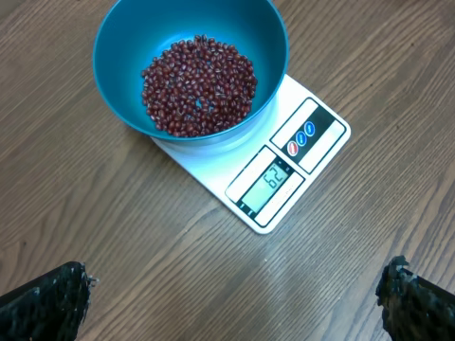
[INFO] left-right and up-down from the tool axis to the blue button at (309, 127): Right 75 mm and down 30 mm.
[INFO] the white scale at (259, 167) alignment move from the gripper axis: Right 21 mm and down 63 mm.
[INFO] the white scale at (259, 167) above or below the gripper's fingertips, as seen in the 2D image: Above.
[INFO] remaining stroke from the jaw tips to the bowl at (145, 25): 264 mm.
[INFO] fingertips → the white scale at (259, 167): 225 mm.
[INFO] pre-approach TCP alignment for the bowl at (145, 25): Left 92 mm and up 69 mm.
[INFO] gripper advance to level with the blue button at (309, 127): 243 mm.
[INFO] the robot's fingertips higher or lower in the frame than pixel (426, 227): Lower.
